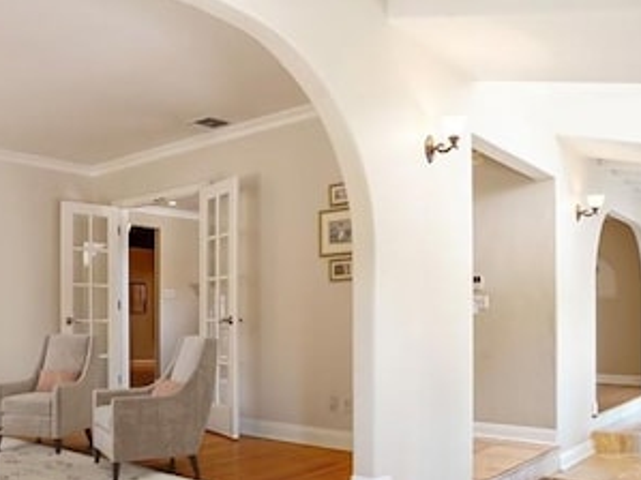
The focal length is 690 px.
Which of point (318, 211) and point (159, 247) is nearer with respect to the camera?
point (318, 211)

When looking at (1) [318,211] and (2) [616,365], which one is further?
(2) [616,365]

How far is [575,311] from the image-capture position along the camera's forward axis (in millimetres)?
6593

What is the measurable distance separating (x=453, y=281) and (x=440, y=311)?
0.83 ft

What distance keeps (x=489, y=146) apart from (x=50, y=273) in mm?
4175

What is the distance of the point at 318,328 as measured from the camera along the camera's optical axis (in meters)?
5.37

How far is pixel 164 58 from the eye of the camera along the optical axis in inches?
169

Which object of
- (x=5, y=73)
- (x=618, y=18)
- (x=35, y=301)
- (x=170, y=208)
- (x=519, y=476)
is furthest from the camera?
(x=170, y=208)

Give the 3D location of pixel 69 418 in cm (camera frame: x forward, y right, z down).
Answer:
(464, -181, 129)

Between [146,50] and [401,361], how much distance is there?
7.70 ft

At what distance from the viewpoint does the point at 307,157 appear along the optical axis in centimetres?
554

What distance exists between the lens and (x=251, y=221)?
5.80 meters

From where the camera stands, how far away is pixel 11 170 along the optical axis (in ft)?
20.5

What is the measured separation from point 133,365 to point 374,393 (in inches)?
281

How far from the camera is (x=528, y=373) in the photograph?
6.16 m

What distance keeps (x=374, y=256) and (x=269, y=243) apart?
2.22 metres

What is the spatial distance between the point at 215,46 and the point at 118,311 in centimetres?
334

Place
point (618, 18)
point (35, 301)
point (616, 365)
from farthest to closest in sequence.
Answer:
1. point (616, 365)
2. point (35, 301)
3. point (618, 18)

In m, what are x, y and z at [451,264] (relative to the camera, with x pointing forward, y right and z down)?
(4.31, 0.76, 0.16)

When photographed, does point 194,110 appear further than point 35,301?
No

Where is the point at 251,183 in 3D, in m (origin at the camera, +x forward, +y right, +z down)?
(5.83, -0.60, -0.47)

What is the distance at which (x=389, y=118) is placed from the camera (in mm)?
3857

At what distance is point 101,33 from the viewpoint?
152 inches
